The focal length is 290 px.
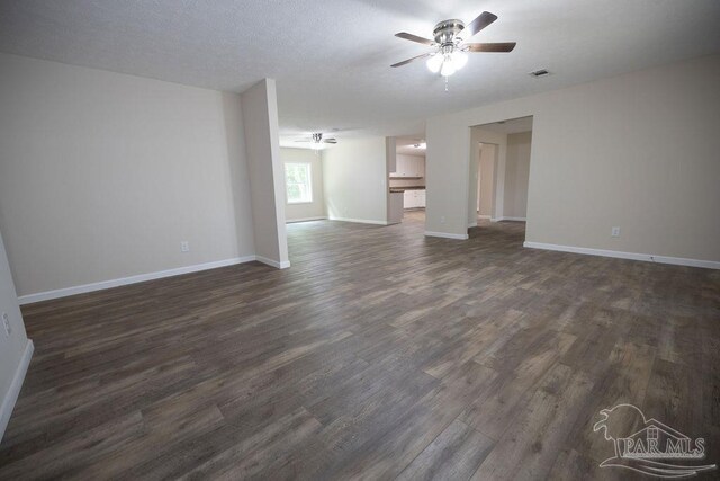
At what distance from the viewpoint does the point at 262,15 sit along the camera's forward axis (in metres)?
2.35

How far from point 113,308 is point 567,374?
3940 millimetres

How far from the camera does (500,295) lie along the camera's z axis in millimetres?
2963

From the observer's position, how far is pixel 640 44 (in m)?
2.99

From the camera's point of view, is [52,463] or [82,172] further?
[82,172]

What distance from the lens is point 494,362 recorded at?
6.18 feet

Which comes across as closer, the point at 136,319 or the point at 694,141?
the point at 136,319

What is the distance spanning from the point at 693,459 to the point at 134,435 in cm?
245

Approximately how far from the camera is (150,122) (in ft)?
12.1

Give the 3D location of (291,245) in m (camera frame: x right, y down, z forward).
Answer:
(-1.41, 0.09, 6.04)

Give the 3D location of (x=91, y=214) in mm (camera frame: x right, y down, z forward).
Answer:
(-3139, -303, 3408)

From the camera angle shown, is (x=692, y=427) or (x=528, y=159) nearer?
(x=692, y=427)

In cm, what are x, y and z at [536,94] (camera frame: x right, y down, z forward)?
(279, -232, 462)

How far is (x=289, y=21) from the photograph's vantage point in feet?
8.04

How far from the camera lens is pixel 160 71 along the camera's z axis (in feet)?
11.2

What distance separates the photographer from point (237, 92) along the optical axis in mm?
4285

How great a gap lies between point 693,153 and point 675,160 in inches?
6.2

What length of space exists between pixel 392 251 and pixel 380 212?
3.71m

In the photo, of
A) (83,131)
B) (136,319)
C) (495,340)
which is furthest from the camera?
(83,131)

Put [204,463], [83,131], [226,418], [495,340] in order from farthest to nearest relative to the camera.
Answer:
[83,131], [495,340], [226,418], [204,463]

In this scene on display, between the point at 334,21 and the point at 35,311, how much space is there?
13.1 ft

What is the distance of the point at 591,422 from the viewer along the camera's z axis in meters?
1.39

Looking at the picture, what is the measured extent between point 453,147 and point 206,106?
4.37m
